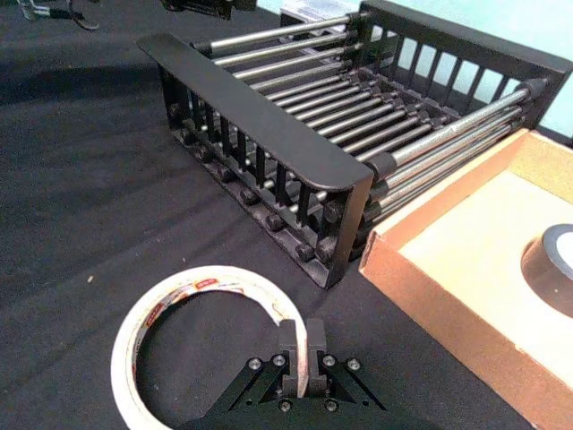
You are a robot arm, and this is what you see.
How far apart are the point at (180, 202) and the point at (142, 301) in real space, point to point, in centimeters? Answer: My estimate is 9.8 cm.
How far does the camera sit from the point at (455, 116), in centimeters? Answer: Around 35.0 cm.
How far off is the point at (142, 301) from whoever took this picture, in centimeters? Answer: I'd say 18.6 cm.
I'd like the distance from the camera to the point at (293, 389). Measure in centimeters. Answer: Somewhere near 15.0 cm.
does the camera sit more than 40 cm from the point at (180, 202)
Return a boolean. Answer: False
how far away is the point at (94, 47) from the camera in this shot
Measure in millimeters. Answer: It's about 469 mm away.
